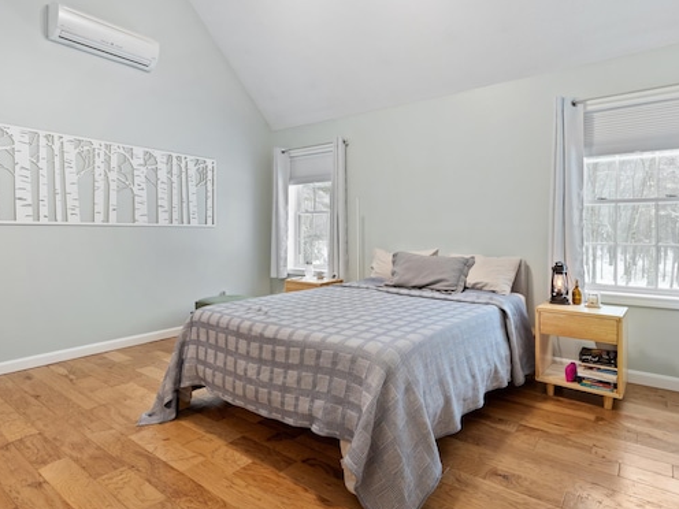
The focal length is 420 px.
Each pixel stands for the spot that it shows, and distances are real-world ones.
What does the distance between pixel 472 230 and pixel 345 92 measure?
1.94 metres

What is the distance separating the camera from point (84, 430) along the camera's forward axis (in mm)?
2375

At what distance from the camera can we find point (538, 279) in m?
3.21

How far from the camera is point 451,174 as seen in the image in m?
3.67

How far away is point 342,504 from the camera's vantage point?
5.53ft

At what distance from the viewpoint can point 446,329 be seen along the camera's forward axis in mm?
2079

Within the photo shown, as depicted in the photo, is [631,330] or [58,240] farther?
[58,240]

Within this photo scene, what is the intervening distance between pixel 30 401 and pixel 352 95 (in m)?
3.57

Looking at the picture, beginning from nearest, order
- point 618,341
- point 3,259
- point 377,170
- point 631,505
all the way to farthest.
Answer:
point 631,505 → point 618,341 → point 3,259 → point 377,170

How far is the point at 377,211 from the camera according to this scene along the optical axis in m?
4.26

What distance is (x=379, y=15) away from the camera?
133 inches

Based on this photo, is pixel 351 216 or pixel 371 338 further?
pixel 351 216

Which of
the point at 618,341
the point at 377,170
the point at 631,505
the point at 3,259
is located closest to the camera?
the point at 631,505

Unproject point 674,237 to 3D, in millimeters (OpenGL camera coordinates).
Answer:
(2318, 118, -2756)

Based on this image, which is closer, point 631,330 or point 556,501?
point 556,501

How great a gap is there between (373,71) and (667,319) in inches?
122

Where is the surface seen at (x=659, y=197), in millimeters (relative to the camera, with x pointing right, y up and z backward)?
(2234, 397, -2779)

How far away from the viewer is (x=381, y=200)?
13.8 feet

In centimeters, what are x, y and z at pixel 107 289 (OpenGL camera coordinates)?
(-205, -30, -389)

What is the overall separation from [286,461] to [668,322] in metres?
2.60

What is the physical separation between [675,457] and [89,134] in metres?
4.56

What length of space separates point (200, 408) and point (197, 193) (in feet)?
8.27

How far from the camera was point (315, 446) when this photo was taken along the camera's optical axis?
2.14m
